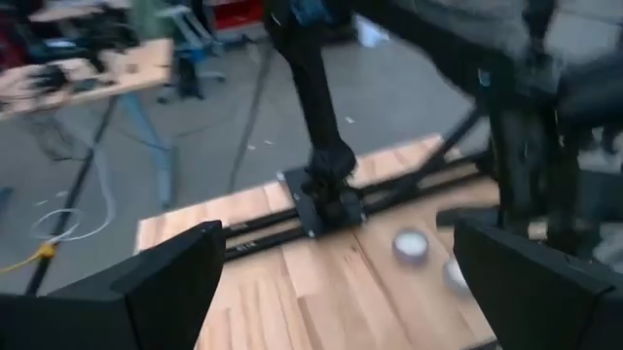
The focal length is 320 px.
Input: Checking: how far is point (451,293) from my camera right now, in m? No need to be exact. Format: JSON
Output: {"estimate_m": 0.5}
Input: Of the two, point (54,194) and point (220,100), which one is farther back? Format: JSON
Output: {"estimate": "point (220,100)"}
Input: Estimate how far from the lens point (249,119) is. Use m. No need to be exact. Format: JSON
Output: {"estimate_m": 2.6}
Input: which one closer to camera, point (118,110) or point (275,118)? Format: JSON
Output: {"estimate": "point (275,118)"}
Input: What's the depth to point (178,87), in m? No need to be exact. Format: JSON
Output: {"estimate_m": 3.1}
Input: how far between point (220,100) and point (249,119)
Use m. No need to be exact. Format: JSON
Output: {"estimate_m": 0.5}
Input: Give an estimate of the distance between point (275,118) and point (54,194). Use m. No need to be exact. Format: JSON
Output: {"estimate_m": 1.6}
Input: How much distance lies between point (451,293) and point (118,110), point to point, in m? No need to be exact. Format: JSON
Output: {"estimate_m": 3.4}
